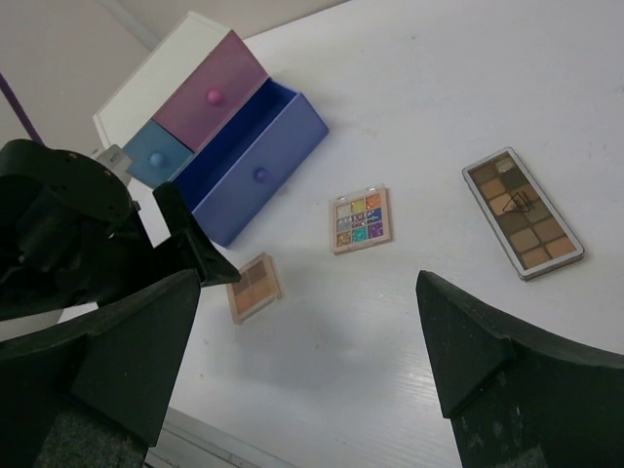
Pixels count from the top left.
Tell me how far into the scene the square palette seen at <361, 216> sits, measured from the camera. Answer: 43.9 centimetres.
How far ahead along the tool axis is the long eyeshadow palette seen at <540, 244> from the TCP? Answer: 11.9 centimetres.
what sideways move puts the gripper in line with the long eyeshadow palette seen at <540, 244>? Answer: 19.2 centimetres right.
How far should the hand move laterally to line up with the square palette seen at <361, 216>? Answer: 5.1 centimetres right.
